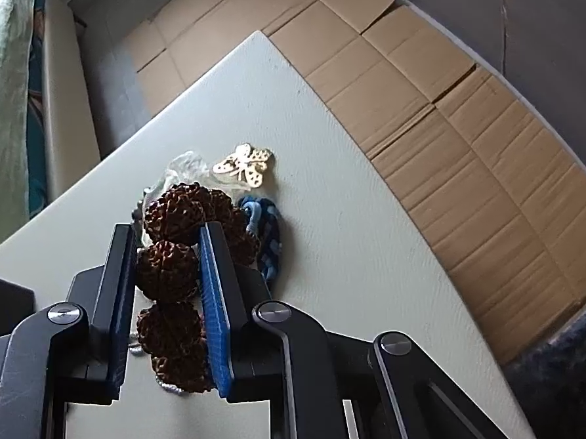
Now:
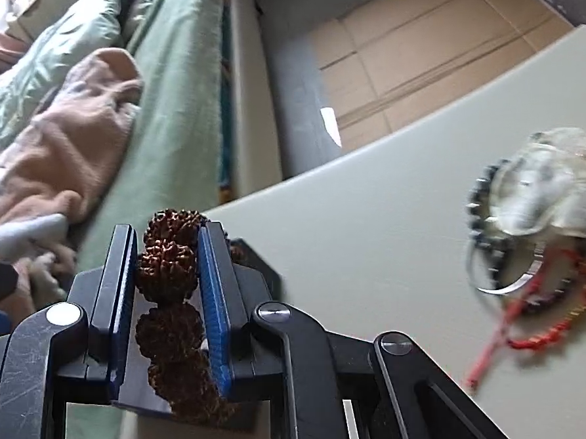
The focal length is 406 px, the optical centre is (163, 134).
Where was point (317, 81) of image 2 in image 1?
[135, 85]
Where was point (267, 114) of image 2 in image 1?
[85, 131]
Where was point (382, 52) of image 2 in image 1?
[189, 43]
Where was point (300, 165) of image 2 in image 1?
hidden
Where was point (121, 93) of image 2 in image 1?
out of view
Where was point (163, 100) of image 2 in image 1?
out of view
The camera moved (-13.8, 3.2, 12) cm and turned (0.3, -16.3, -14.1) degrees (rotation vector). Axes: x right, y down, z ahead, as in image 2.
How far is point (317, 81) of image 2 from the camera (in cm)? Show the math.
In image 1: (135, 85)
Lens distortion: too large to triangulate
Estimated depth ≈ 109.2 cm
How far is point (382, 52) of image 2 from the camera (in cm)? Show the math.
In image 1: (189, 43)
Lens distortion: too large to triangulate
Estimated depth ≈ 97.2 cm
